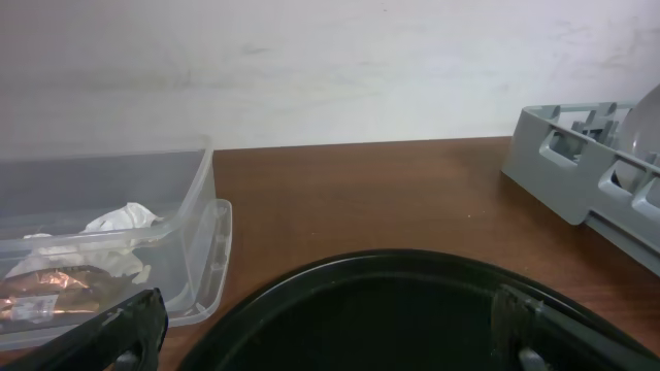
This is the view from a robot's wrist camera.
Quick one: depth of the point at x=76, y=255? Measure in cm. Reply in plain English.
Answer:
Measured from the camera, the point at x=76, y=255 is 23.7 centimeters away.
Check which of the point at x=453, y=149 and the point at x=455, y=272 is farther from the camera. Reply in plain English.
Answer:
Measured from the camera, the farther of the point at x=453, y=149 and the point at x=455, y=272 is the point at x=453, y=149.
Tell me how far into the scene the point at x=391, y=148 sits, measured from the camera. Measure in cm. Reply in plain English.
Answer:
The camera sees the point at x=391, y=148 at a depth of 61.6 centimeters.
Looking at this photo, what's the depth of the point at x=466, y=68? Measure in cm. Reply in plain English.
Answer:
From the viewpoint of this photo, the point at x=466, y=68 is 59.3 centimeters away.
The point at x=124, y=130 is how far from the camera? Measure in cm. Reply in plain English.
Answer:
The point at x=124, y=130 appears at a camera distance of 56.7 centimeters.
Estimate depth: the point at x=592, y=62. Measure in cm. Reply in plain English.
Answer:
The point at x=592, y=62 lies at roughly 61.7 centimeters from the camera.
